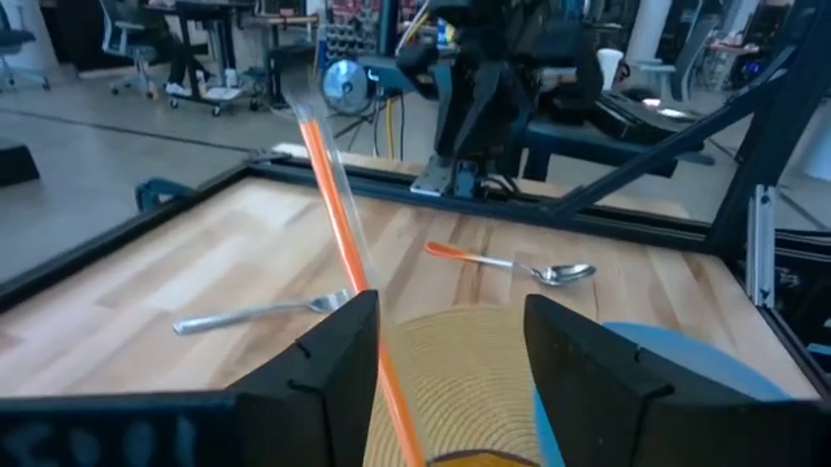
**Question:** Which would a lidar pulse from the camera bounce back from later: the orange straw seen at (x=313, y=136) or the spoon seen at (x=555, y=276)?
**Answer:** the spoon

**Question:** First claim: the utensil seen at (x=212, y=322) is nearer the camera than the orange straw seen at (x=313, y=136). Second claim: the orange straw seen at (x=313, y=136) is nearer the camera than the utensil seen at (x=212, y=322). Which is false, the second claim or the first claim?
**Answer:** the first claim

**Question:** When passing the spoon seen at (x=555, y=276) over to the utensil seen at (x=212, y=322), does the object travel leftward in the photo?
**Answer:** yes

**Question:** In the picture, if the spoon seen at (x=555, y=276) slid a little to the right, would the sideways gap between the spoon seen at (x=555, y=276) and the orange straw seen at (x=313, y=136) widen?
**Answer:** yes

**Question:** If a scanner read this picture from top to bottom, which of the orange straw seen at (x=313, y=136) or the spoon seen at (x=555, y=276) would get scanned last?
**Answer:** the spoon

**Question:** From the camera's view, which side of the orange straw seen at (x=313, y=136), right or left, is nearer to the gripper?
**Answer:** right

